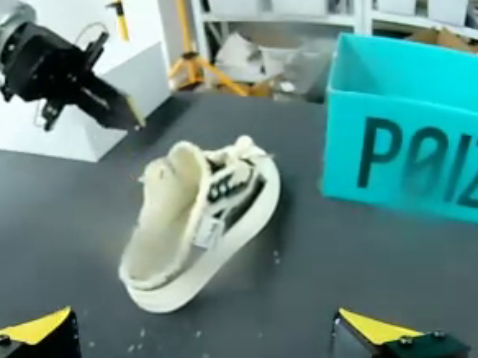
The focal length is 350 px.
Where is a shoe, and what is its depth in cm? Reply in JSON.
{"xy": [198, 219], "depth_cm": 34.2}
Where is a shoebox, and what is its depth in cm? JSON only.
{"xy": [452, 144], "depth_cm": 32.5}
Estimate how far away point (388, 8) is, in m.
1.72
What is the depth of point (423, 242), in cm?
36.4
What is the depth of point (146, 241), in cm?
36.2
